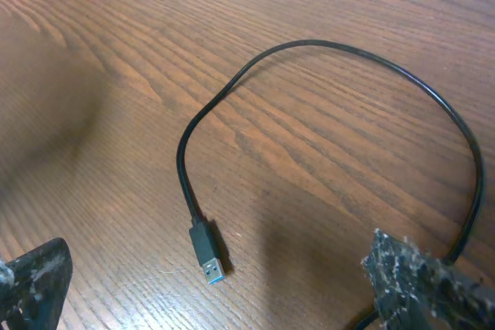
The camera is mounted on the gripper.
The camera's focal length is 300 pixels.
What's the along-axis gap between the gripper tips and the small plug?
A) 0.041 metres B) 0.119 metres C) 0.058 metres D) 0.083 metres
-> D
Compute the lateral displacement of the small plug from the center of the fingertips.
-> Left 0.006 metres.
